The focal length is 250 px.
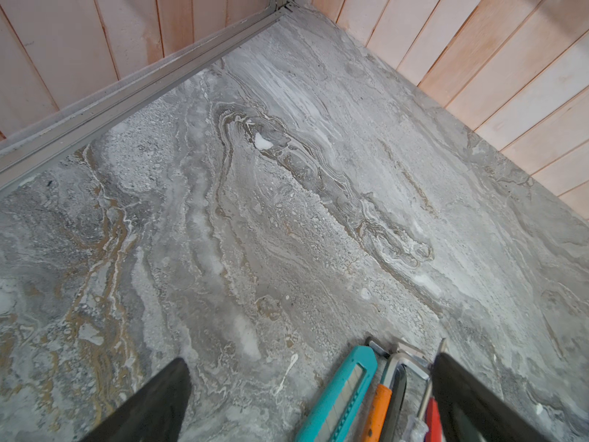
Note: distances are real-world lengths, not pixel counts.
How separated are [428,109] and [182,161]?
399 mm

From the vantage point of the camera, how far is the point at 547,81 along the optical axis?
37.2 centimetres

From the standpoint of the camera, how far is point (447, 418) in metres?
0.078

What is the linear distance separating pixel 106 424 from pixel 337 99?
0.367 m

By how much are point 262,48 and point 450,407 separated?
39.4 cm

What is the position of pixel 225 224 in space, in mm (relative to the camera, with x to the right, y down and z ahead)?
(-60, 3, 223)

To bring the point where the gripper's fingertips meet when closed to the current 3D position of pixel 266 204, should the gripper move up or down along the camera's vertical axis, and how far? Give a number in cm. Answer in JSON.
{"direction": "up", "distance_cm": 6.7}

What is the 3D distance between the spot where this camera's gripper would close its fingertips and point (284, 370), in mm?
110

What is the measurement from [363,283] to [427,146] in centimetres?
24.9

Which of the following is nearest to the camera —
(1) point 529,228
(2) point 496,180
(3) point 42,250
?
(3) point 42,250

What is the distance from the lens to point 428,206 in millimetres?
313

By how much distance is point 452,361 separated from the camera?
8.2 centimetres

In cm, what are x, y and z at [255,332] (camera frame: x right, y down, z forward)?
(-3.0, 8.1, 19.3)

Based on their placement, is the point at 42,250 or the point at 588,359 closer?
the point at 42,250

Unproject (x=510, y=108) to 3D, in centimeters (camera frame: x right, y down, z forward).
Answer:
(37.9, -18.4, 41.4)

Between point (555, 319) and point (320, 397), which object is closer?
point (320, 397)

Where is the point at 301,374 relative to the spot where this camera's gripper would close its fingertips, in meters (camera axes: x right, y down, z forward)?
(0.001, 0.058, 0.097)

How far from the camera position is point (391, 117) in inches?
14.59

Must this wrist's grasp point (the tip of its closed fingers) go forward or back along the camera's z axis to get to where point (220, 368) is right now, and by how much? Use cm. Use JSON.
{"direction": "forward", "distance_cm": 8.5}

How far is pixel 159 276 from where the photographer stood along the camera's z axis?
0.192 meters

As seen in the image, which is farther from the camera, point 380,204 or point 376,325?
point 380,204

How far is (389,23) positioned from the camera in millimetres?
427

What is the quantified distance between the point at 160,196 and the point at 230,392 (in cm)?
15.4

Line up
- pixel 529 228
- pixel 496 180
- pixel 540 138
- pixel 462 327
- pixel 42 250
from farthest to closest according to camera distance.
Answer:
pixel 540 138 > pixel 496 180 > pixel 529 228 > pixel 462 327 > pixel 42 250

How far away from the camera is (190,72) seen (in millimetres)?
297

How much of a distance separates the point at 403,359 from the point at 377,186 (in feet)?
0.588

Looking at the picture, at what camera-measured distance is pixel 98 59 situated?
0.909 ft
